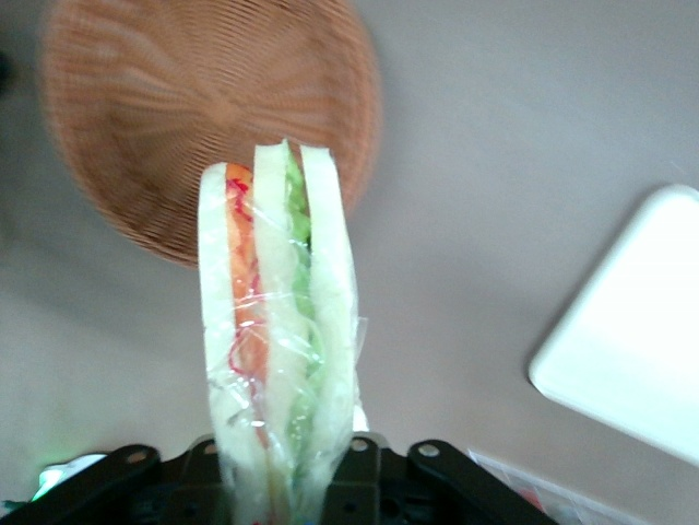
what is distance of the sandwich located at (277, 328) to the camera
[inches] ~4.4 inches
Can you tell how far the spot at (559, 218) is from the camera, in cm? ~43.8 centimeters
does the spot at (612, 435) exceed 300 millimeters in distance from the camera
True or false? true
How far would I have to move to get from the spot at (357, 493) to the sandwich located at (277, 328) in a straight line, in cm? ~4.5 centimeters
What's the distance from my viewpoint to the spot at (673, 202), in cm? ~42.4 centimeters
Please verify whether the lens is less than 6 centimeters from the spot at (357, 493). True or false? false
